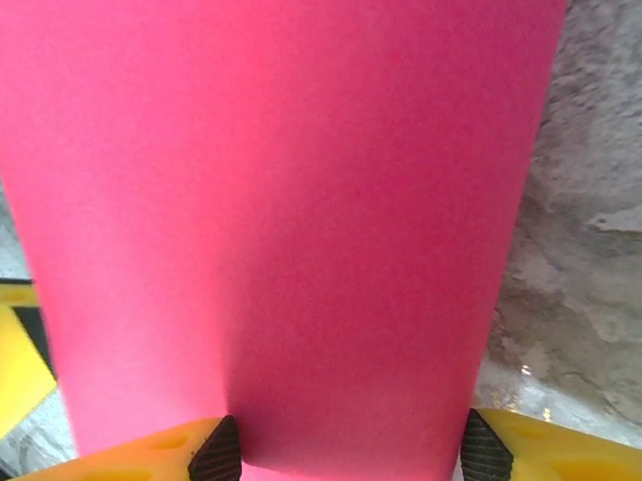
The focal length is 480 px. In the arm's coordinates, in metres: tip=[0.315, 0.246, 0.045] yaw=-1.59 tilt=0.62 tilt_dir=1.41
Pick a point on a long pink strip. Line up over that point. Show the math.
Long pink strip: at (262, 160)
Spot straight below the gripper: (359, 424)
Error right in the picture ≈ -0.016 m
Error up in the picture ≈ 0.053 m
Picture right, in the arm's axes = (cos(yaw), sin(yaw)) = (cos(-1.59), sin(-1.59)) = (-0.019, -1.000)
Picture up, in the arm's axes = (-sin(yaw), cos(yaw)) = (1.000, -0.019)
Move = error right * picture right + error up * picture up = -0.016 * (-0.019, -1.000) + 0.053 * (1.000, -0.019) = (0.053, 0.015) m
Goal = tip + move = (0.315, 0.246) + (0.053, 0.015) = (0.368, 0.261) m
Distance to move = sqrt(0.053^2 + 0.015^2) = 0.055 m
Lined up before the move (within 0.02 m)? 0.055 >= 0.02, so no
